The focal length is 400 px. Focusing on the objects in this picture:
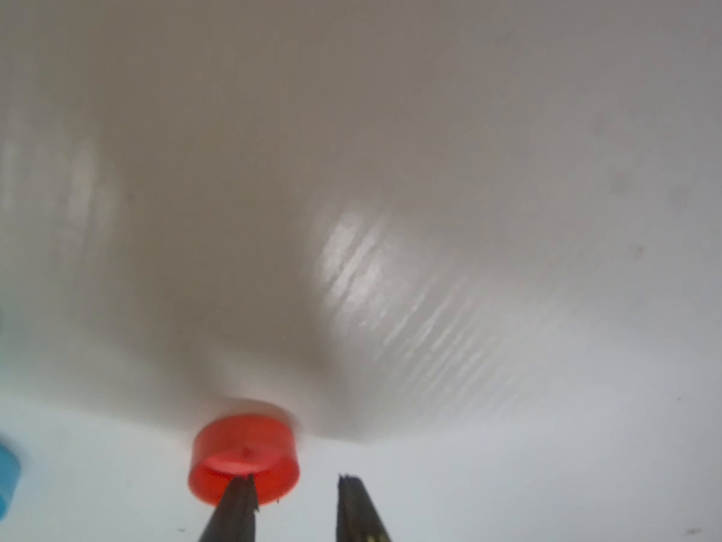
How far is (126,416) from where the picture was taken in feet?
0.27

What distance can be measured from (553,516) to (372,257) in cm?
14.4

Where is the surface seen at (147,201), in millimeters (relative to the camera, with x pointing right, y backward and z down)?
(-33, -57, -10)

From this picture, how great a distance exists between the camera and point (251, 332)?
7.7 cm

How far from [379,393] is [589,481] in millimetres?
100

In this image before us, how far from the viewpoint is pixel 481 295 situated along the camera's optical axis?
8.7 centimetres

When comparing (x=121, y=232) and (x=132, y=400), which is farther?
(x=132, y=400)

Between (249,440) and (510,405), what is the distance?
0.07 meters

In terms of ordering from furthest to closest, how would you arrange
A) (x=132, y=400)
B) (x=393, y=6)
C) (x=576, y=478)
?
(x=576, y=478) > (x=132, y=400) > (x=393, y=6)

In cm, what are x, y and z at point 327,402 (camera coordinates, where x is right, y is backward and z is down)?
(-0.9, -9.5, 2.9)

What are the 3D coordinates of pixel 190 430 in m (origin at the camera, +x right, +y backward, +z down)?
(-0.040, -0.089, 0.035)

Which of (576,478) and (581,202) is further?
(576,478)

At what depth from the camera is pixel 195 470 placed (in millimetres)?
86

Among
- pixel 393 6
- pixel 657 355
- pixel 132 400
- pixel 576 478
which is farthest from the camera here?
pixel 576 478

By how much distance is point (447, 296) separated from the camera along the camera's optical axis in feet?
0.28

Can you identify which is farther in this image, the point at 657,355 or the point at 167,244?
the point at 657,355

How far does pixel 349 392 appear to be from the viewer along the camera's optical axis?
95mm

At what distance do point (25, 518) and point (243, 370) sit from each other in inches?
3.02

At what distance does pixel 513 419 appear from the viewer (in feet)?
0.39

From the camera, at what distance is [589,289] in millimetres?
94

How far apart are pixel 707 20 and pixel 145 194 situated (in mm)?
85

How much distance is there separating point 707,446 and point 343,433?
0.13 meters

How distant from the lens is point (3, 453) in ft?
0.25
